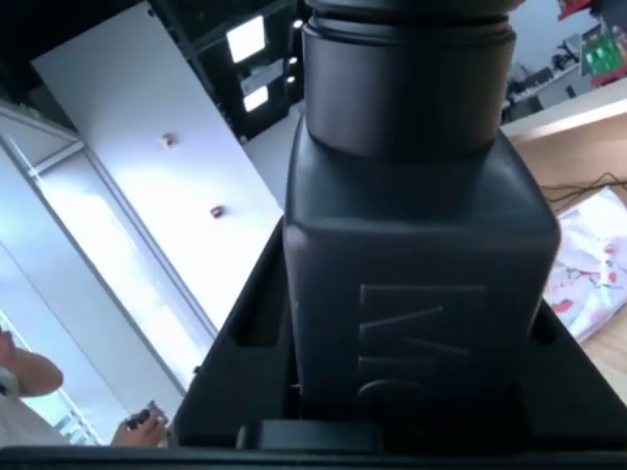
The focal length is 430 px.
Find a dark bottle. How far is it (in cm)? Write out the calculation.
Pixel: (421, 227)
Edge pixels: (286, 211), (550, 211)
Span in the image = 550 - 286 = 264 px
Actual span ~ 3.6 cm
Depth = focal length * actual span / span in the image = 430 * 3.6 / 264 = 5.9 cm
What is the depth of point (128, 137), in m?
3.142
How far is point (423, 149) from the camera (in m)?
0.065
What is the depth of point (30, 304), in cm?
203.6
